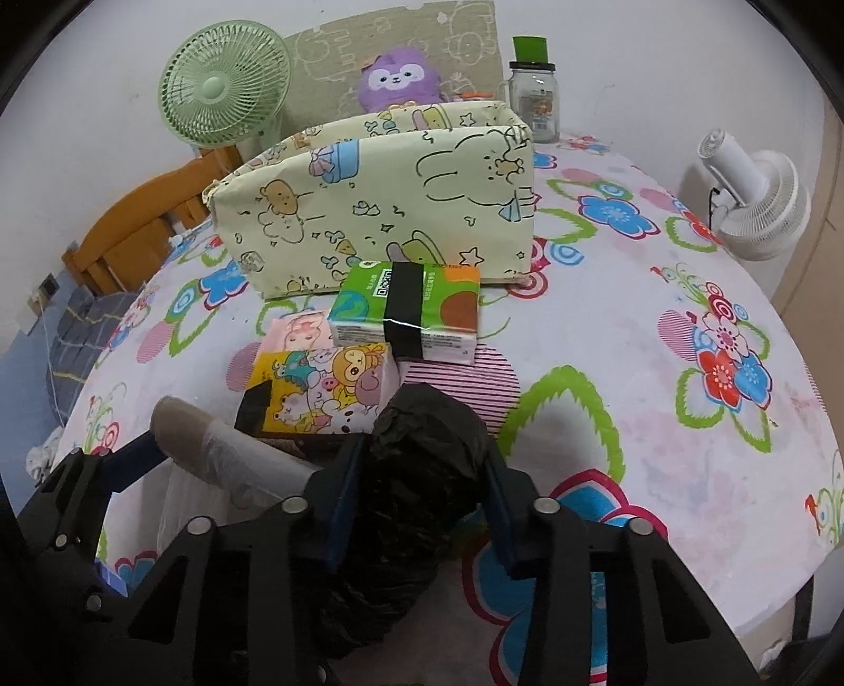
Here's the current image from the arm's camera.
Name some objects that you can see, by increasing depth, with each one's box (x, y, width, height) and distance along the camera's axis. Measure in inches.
1. yellow cartoon tissue pack: [235, 343, 164, 106], 5.4 in
2. yellow cartoon tissue pack: [204, 101, 334, 198], 5.6 in
3. yellow cartoon tissue pack: [328, 261, 151, 104], 6.0 in
4. pink tissue pack: [257, 310, 77, 47], 7.4 in

